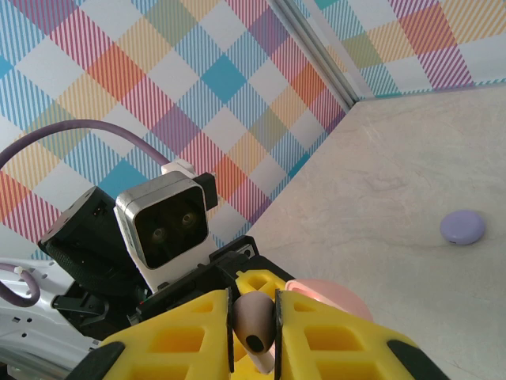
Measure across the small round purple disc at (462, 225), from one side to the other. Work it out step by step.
True span ≈ 4.6 cm
Edge pixels: (462, 210), (462, 244)
Apparent span = 244 - 210 = 34 px
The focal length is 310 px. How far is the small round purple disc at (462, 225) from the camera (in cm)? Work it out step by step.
Distance = focal length * true span / apparent span = 310 * 4.6 / 34 = 41.9 cm
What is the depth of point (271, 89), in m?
0.823
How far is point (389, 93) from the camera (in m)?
0.796
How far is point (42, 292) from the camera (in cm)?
31.8
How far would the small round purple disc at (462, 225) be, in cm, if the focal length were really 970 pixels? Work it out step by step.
Distance = focal length * true span / apparent span = 970 * 4.6 / 34 = 131.2 cm
